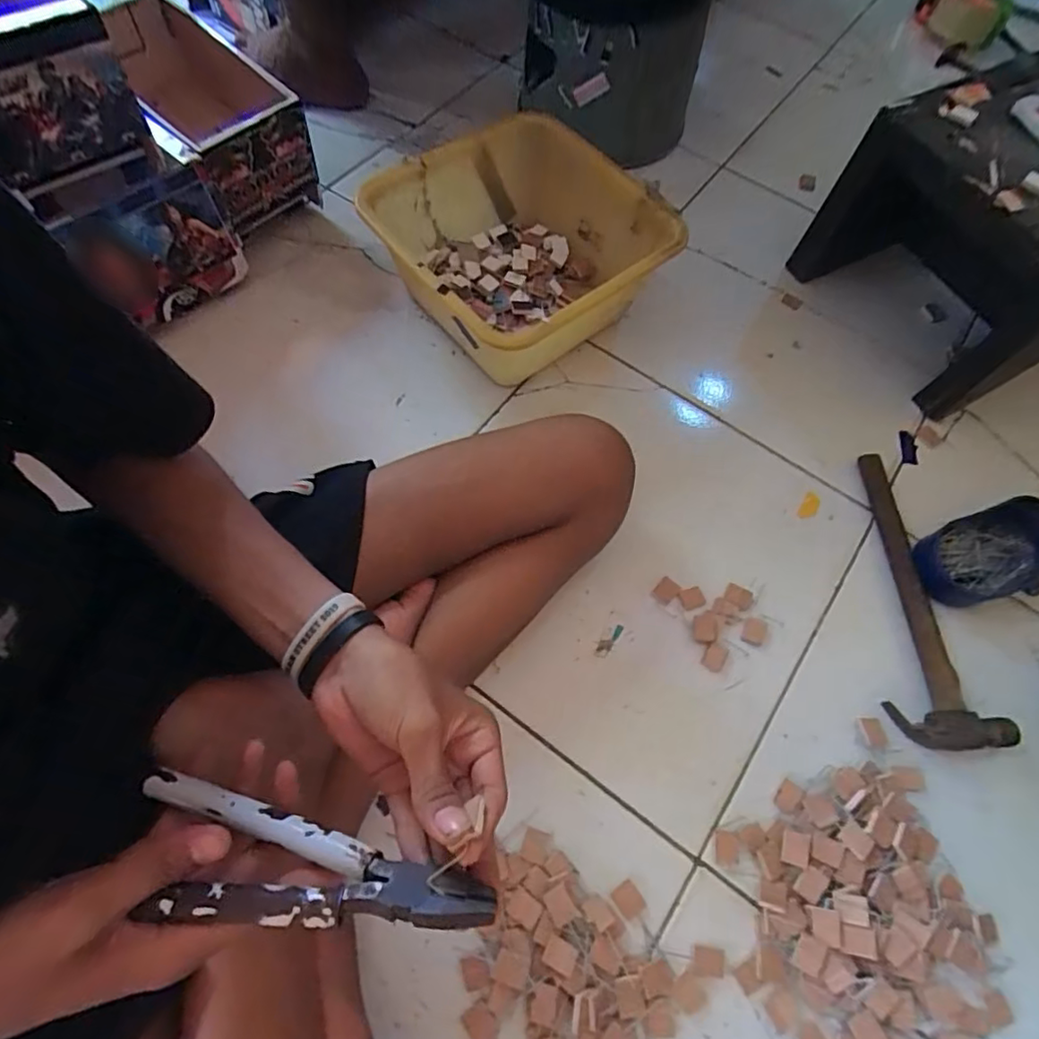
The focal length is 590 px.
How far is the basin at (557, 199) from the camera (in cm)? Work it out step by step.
Opposite edges: (424, 152), (599, 333)
Real size across the line of sight ~ 28.6 cm
Size in the image = sqrt((599 - 424)**2 + (333 - 152)**2) = 252 px
Depth = focal length * real size / size in the image = 590 * 28.6 / 252 = 67.0 cm
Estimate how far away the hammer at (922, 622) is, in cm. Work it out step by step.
Opposite edges: (858, 458), (1008, 748)
Real size across the line of sight ~ 32.2 cm
Size in the image = sqrt((1008 - 858)**2 + (748 - 458)**2) = 326 px
Depth = focal length * real size / size in the image = 590 * 32.2 / 326 = 58.3 cm
